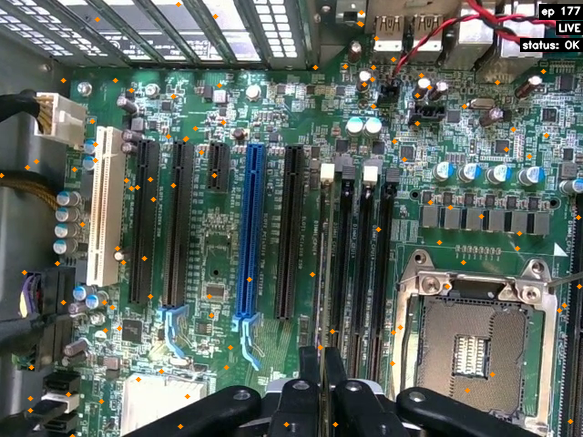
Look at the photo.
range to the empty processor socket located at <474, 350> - 18.0 cm
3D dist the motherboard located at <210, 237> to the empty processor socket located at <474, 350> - 15.0 cm
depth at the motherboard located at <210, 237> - 19.9 cm
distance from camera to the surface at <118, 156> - 19.6 cm
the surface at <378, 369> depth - 18.5 cm
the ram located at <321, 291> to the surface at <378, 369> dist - 4.9 cm
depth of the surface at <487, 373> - 17.9 cm
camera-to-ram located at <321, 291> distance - 19.0 cm
